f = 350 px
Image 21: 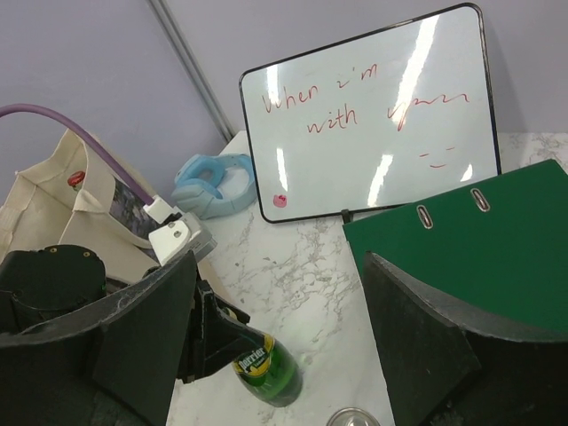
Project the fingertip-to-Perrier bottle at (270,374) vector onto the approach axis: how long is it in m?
0.038
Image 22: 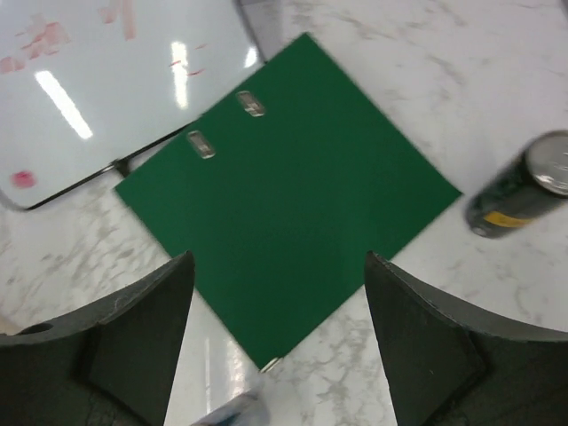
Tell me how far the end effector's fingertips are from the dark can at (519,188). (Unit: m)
0.242
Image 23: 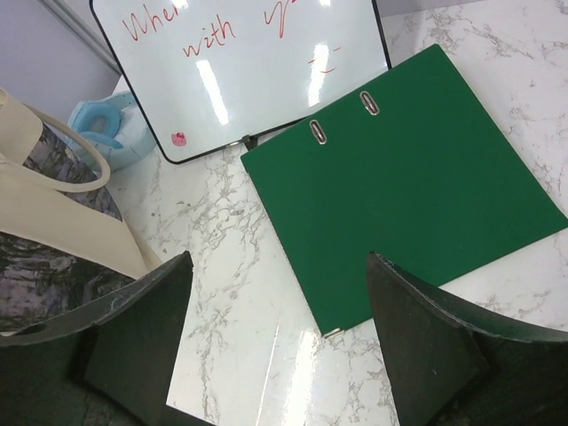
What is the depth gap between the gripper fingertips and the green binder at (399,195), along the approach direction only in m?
0.223
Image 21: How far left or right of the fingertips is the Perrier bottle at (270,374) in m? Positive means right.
-0.012
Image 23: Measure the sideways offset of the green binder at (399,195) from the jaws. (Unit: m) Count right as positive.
+0.153
